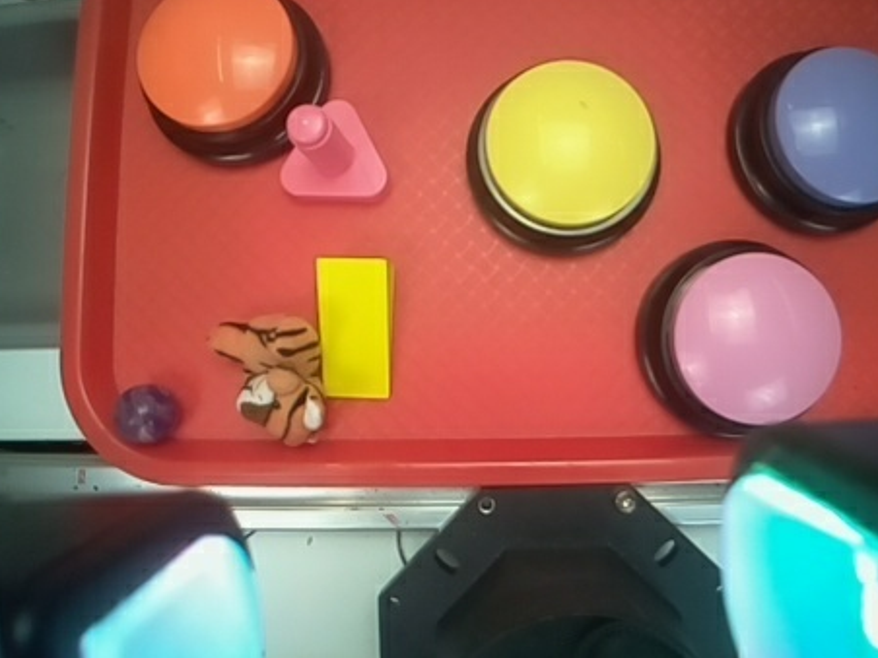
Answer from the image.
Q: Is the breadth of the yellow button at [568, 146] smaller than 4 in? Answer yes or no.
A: Yes
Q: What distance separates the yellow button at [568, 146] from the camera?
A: The camera is 264 mm from the yellow button at [568, 146].
